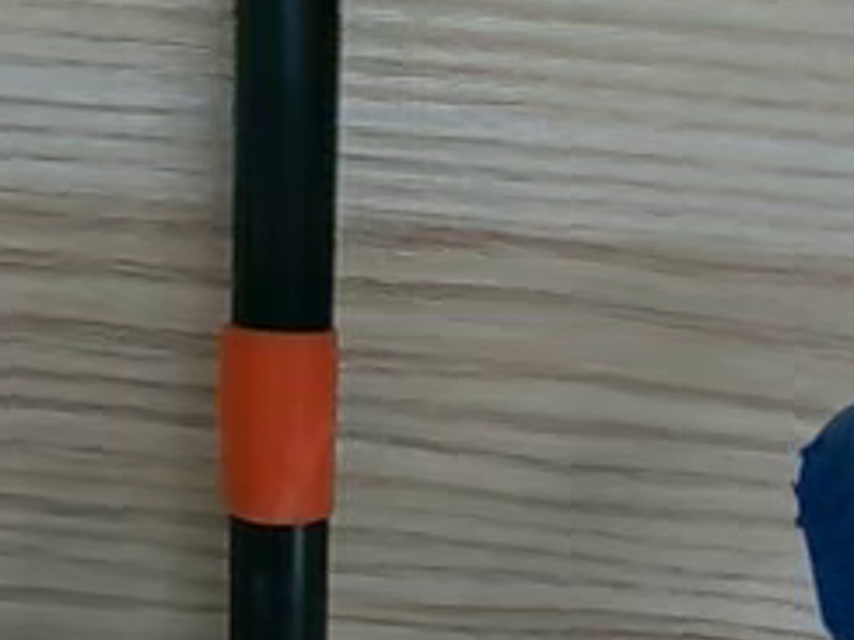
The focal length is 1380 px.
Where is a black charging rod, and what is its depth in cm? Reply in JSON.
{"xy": [285, 26], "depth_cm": 14.8}
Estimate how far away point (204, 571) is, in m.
0.19
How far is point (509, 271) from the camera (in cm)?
18.2
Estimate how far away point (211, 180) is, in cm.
17.4
